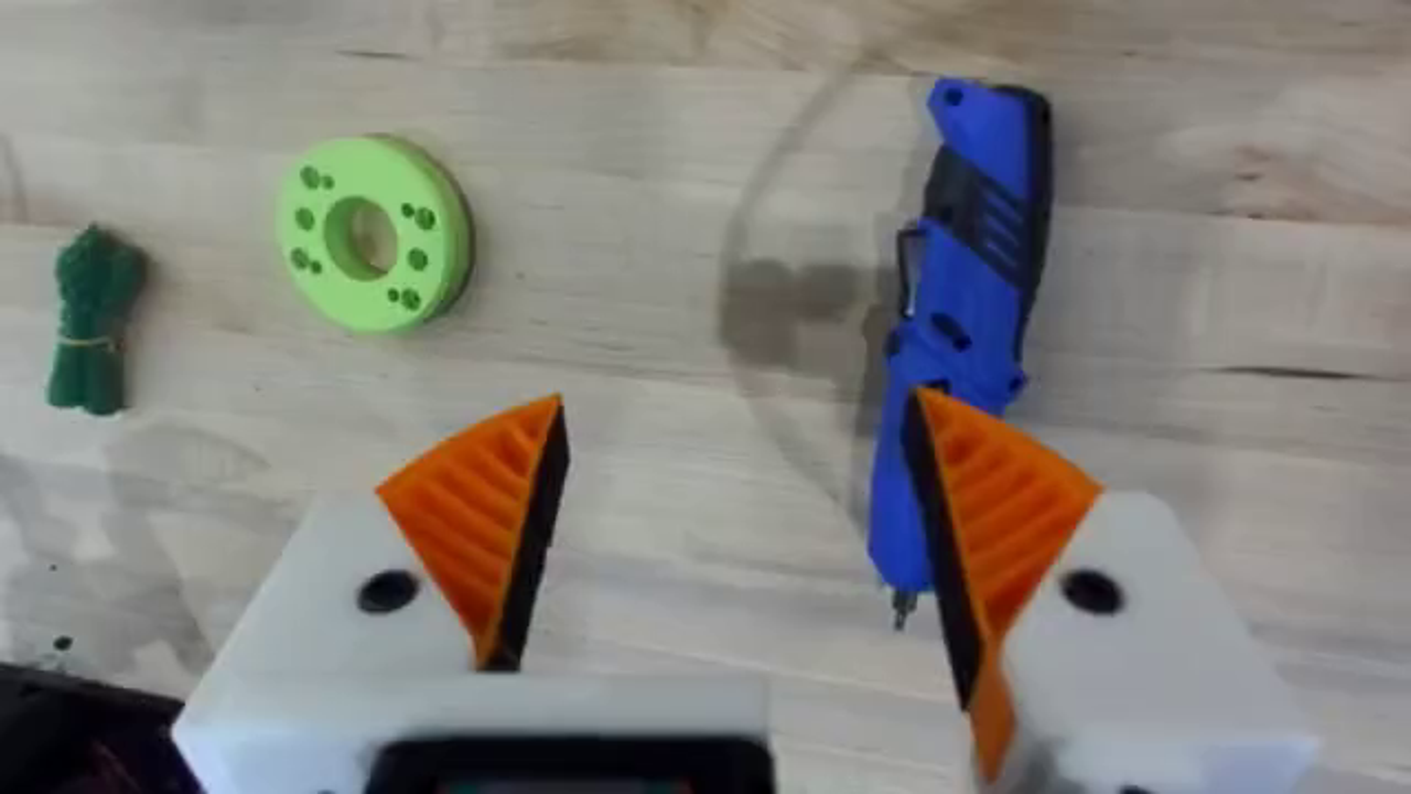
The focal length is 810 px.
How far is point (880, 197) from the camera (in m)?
0.337
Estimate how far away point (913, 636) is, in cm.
38.8
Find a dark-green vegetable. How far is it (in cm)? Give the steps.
Location: (95, 320)
Edges: (77, 409), (108, 231)
Span in pixels = √((108 - 77)² + (409 - 231)²) = 181 px
Actual span ≈ 9.7 cm
Depth = focal length · actual span / span in pixels = 810 · 9.7 / 181 = 43.4 cm
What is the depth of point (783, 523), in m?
0.385
